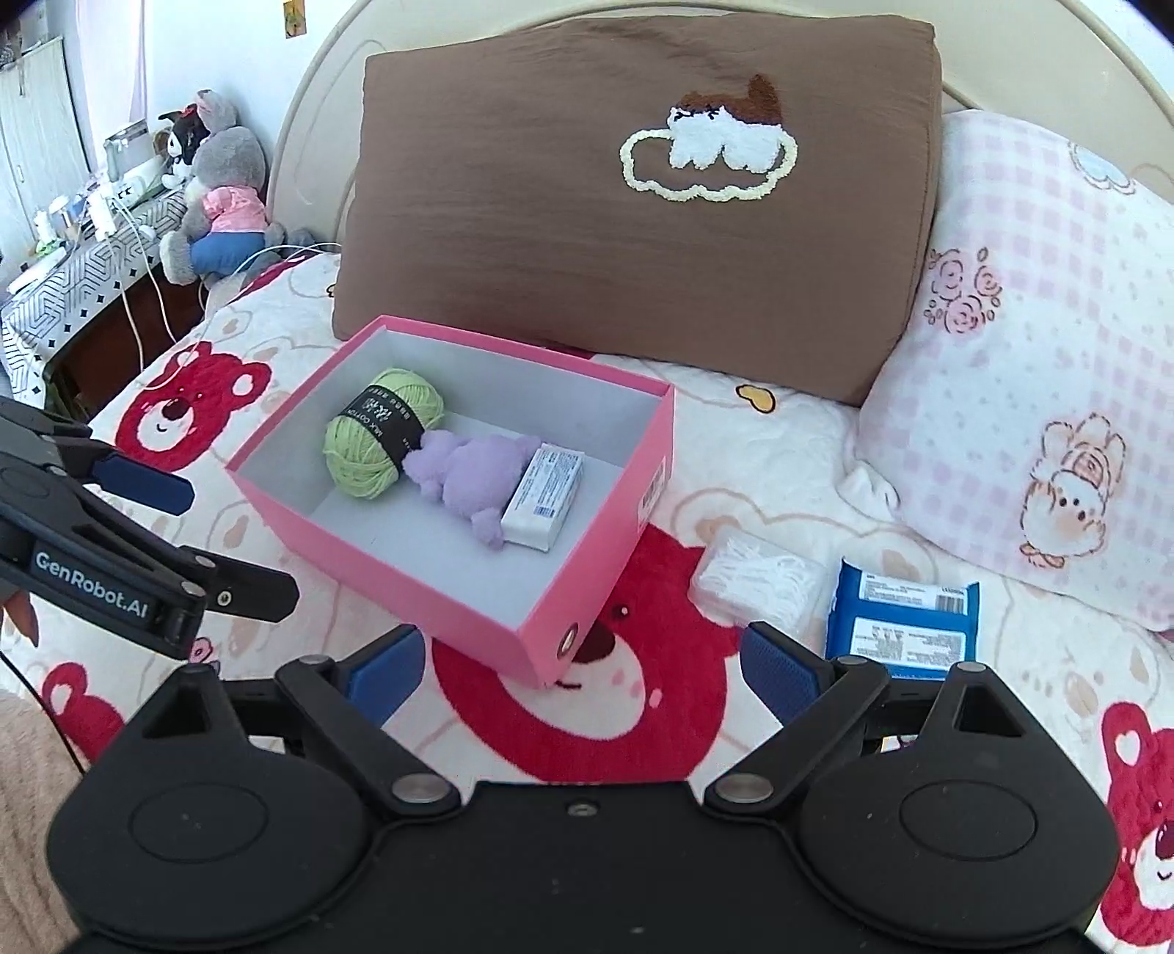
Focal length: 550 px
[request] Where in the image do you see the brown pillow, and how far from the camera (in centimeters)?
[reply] (624, 243), 43.2cm
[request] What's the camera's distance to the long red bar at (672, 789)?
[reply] I don't see any long red bar in this image.
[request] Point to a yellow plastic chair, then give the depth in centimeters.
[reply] I can't spot any yellow plastic chair.
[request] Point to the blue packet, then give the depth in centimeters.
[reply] (902, 621), 33.2cm
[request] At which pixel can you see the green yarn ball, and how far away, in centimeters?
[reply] (382, 434), 42.2cm
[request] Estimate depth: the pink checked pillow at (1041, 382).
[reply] 30.1cm
